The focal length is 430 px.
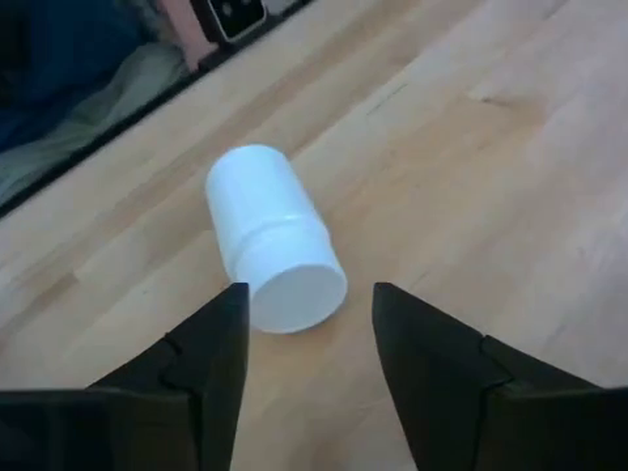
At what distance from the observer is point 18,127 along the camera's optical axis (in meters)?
0.700

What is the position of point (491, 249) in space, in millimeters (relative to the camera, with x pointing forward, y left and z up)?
(165, -66, -5)

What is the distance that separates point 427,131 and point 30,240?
0.234 m

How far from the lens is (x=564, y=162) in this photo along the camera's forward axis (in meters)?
0.183

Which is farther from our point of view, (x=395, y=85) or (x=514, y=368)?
(x=395, y=85)

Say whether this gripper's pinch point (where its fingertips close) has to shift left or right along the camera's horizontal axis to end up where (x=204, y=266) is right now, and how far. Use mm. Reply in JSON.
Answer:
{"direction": "left", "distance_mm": 53}

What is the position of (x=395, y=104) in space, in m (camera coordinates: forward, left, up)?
(0.239, -0.045, 0.073)

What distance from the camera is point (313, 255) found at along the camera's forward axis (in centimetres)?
13.8

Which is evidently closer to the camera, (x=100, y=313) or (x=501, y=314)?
(x=501, y=314)

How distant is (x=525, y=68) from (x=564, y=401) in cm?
22.8

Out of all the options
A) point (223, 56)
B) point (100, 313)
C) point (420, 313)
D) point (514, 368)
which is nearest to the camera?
point (514, 368)

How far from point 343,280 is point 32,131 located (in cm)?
78.9

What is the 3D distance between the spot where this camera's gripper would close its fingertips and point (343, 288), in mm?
39

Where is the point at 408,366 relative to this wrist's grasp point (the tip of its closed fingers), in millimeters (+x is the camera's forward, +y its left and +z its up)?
(-24, -17, -8)

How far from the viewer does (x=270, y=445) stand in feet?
0.447

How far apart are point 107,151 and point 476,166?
236mm

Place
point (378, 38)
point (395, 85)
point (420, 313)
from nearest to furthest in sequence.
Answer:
point (420, 313) < point (395, 85) < point (378, 38)

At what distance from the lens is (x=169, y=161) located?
0.846ft

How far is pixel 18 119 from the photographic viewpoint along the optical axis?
69.2cm

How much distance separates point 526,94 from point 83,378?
244mm

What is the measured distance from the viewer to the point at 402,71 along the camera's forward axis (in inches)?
10.16

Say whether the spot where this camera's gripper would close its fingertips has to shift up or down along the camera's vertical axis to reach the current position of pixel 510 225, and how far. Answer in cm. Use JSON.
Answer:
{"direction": "up", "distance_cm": 2.1}

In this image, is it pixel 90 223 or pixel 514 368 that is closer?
pixel 514 368

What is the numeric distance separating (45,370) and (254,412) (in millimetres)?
102

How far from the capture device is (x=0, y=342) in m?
0.194

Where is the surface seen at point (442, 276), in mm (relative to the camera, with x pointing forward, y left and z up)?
(162, -48, -15)

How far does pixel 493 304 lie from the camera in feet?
0.493
